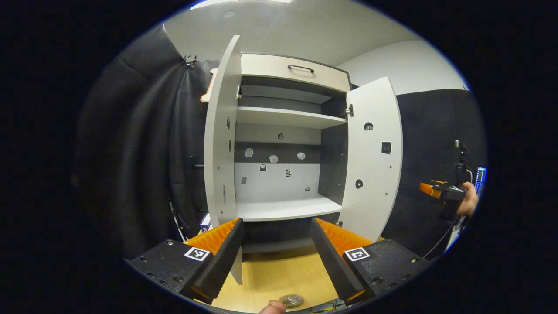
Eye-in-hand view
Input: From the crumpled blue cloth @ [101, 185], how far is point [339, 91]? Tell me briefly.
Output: I can't tell, because I don't see any crumpled blue cloth.
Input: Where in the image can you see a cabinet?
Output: [285, 209]
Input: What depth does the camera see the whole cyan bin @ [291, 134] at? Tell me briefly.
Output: I'd need a view that shows the whole cyan bin, and this one doesn't.
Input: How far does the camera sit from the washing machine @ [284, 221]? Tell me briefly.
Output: No washing machine in view, so I can't say.
